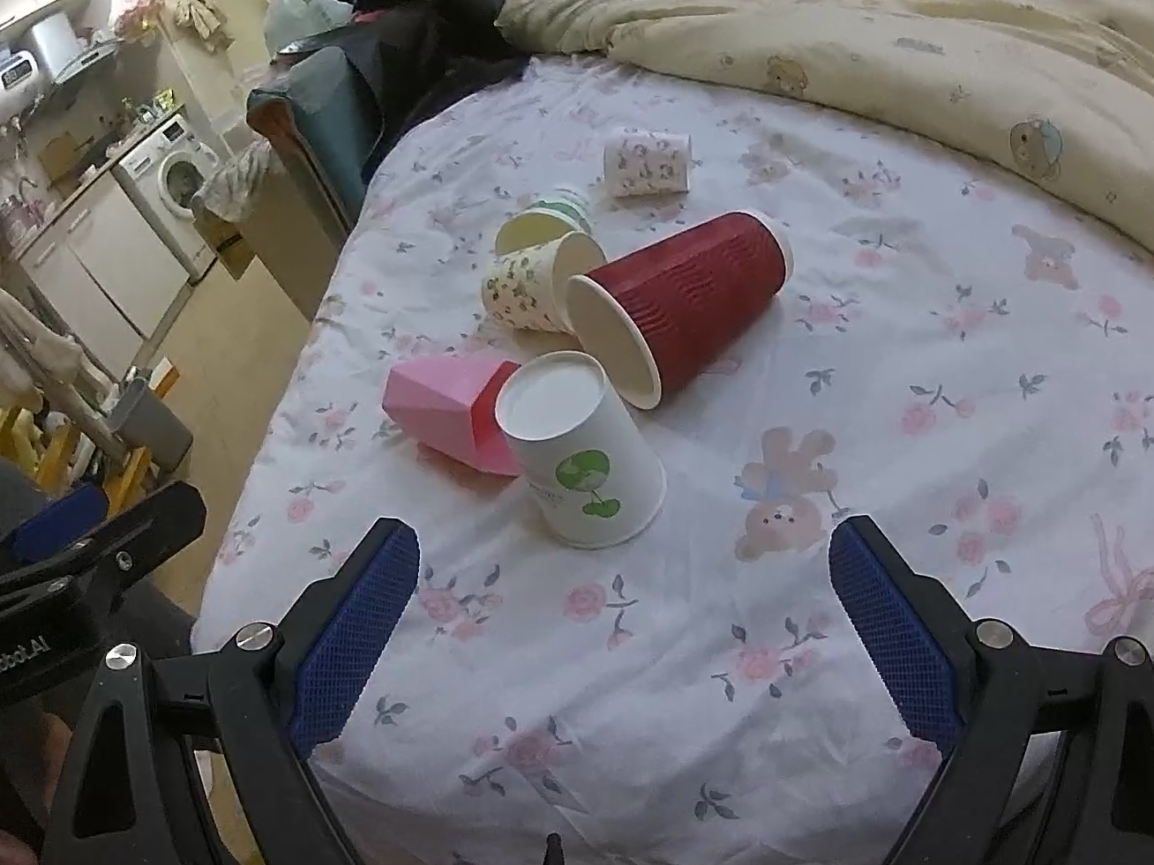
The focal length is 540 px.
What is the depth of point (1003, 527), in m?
0.21
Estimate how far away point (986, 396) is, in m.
0.26
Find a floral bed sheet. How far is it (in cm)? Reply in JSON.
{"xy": [910, 405], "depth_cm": 27.2}
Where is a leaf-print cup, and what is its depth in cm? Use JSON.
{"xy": [531, 290], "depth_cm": 34.3}
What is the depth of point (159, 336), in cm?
186.1
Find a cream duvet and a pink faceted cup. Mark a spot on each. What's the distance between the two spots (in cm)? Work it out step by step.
Cream duvet: pixel (955, 34), depth ≈ 43.2 cm
Pink faceted cup: pixel (452, 409), depth ≈ 28.6 cm
Offset in the image plane ≈ 60.9 cm
Depth offset = 43.2 - 28.6 = 14.6 cm
Straight-line distance = √(offset in the image plane² + depth offset²) = √(60.9² + 14.6²) = 62.6 cm
